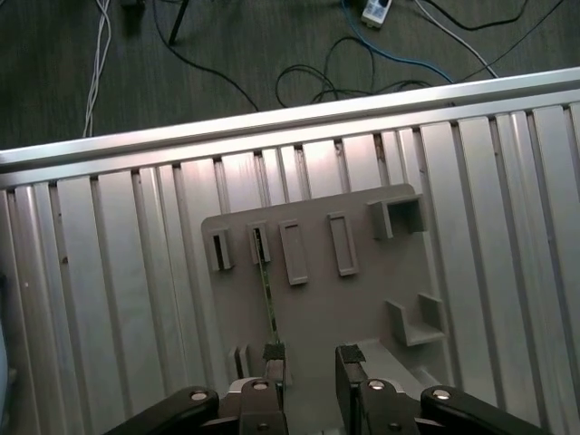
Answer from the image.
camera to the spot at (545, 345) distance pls About 13.9 inches from the camera.
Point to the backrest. This photo doesn't show any backrest.
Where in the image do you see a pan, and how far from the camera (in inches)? I don't see any pan in this image.
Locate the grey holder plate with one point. (362, 298)
